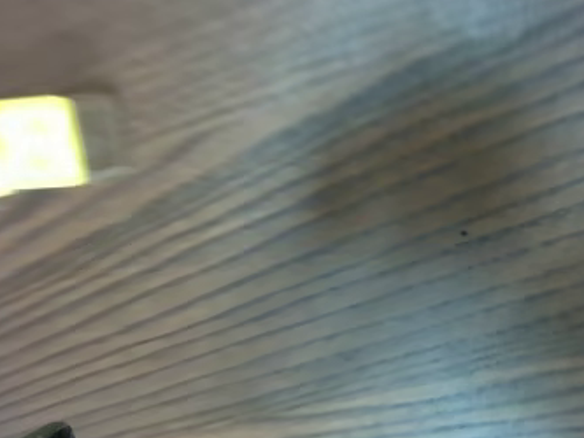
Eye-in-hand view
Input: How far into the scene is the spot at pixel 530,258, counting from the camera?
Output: Its depth is about 19.7 centimeters.
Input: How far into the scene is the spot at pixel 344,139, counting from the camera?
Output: Its depth is about 20.4 centimeters.
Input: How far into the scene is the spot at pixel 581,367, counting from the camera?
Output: Its depth is about 20.1 centimeters.
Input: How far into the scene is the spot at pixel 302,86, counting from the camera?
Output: Its depth is about 20.4 centimeters.
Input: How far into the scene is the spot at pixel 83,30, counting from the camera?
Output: Its depth is about 22.0 centimeters.
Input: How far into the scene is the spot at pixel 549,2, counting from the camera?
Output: Its depth is about 17.7 centimeters.
